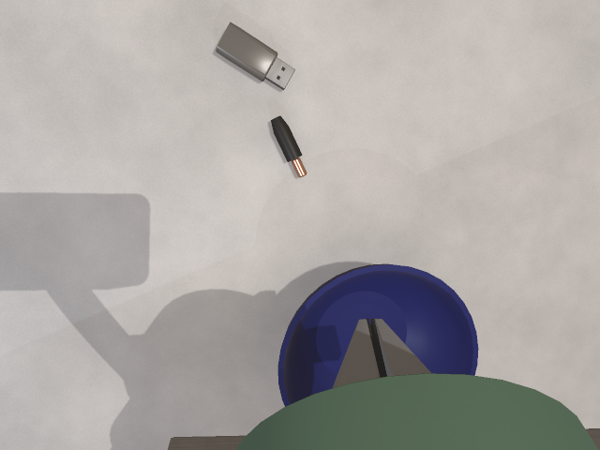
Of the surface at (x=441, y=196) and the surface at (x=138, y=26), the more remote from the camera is the surface at (x=441, y=196).
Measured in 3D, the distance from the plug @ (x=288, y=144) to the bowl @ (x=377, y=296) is 10.8 centimetres.
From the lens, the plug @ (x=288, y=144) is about 20.4 centimetres away.
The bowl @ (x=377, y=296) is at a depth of 23.0 centimetres.
